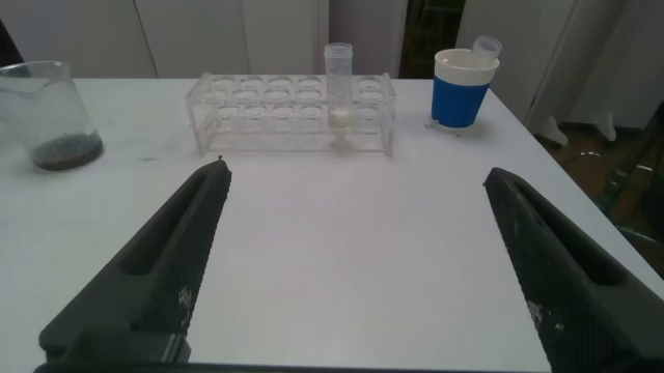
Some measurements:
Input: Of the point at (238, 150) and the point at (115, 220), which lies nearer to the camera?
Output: The point at (115, 220)
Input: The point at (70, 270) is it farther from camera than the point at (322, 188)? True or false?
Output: False
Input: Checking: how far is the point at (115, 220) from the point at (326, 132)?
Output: 243 mm
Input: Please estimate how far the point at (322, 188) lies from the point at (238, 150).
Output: 128 mm
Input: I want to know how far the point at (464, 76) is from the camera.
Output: 401 mm
